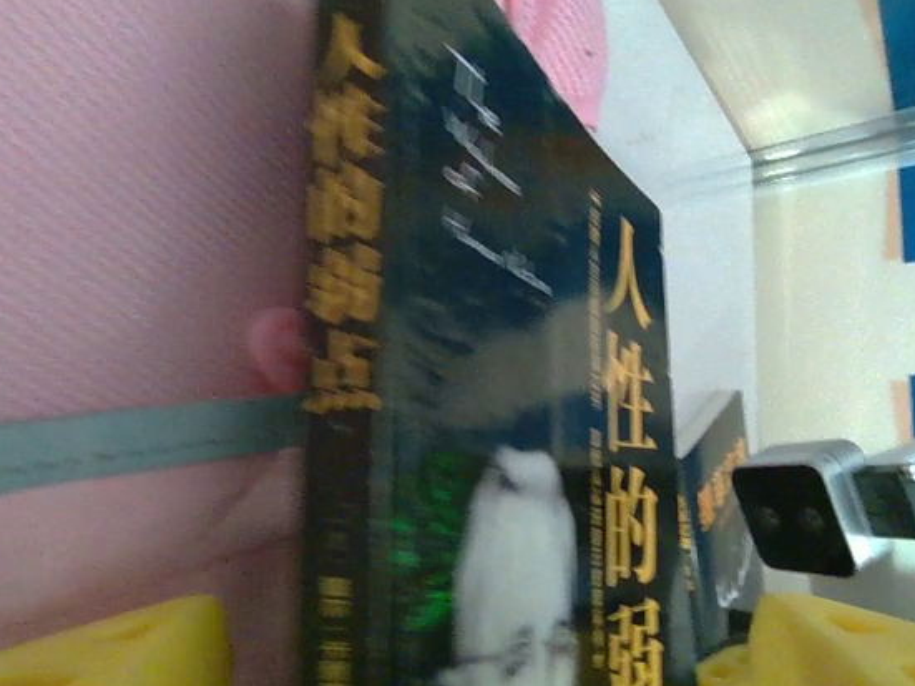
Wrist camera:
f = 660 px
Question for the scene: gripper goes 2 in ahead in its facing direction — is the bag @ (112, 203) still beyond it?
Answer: No.
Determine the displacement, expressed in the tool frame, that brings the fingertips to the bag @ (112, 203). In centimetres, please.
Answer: Left by 5.7 cm, up by 5.4 cm, forward by 3.0 cm.
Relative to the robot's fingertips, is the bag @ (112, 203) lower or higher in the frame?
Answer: Higher.
